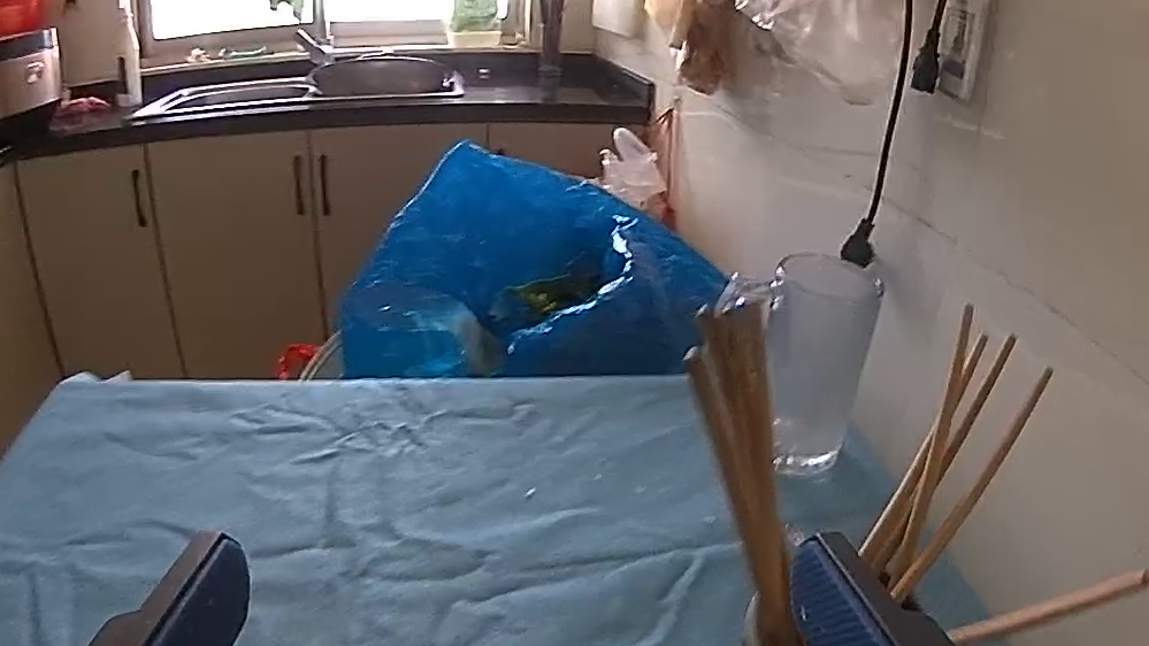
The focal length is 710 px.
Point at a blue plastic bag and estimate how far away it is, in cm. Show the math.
Position in the image: (485, 229)
Endpoints: (369, 260), (702, 258)
Size in the image = √((702 − 369)² + (260 − 258)²) = 333 px
Real size ≈ 38.6 cm
Depth = focal length × real size / size in the image = 710 × 38.6 / 333 = 82.3 cm
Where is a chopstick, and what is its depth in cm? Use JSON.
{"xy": [1017, 623], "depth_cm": 18.4}
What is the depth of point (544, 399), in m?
0.58
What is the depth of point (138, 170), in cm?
133.3
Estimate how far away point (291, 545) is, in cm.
41.9
